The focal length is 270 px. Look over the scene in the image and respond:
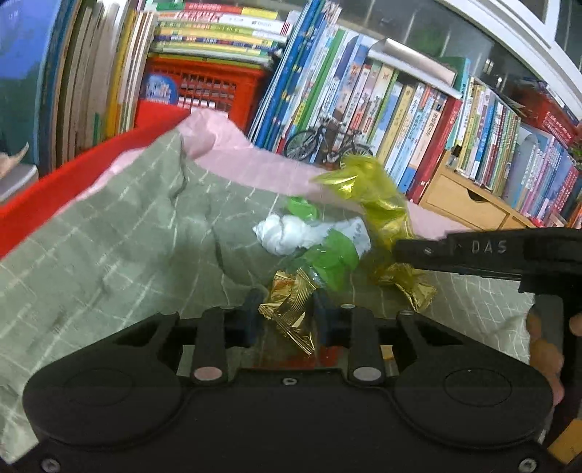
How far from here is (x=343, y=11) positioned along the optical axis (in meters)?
0.546

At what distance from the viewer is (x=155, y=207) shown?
0.742 ft

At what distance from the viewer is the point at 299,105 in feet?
1.424

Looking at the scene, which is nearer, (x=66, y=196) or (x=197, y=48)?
(x=66, y=196)

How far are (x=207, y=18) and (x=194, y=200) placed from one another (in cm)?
34.2

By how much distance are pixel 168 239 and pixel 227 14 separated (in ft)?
1.307

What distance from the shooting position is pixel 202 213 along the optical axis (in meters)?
0.240

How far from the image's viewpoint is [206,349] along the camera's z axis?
6.8 cm

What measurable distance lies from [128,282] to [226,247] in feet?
0.257

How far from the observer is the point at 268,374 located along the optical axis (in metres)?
0.061

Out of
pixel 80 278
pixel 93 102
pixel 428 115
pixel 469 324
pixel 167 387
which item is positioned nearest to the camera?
pixel 167 387

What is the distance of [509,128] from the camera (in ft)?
1.460

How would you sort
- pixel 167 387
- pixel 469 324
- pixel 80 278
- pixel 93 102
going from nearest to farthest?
pixel 167 387
pixel 80 278
pixel 469 324
pixel 93 102

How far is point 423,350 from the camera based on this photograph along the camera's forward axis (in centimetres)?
6.4

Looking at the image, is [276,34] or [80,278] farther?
[276,34]

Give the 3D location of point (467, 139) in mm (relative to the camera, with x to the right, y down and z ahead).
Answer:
(391, -199, 480)

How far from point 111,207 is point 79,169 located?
5.3 cm

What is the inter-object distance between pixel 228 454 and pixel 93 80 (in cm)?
41.4

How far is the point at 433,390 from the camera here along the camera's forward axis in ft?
0.156

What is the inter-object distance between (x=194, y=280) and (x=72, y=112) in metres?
0.271

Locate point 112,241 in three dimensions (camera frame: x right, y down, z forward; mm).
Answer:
(-128, 9, 168)

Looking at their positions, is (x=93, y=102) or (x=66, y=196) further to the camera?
(x=93, y=102)

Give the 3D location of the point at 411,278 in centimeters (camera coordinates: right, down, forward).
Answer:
(11.0, 4.4, 22.6)
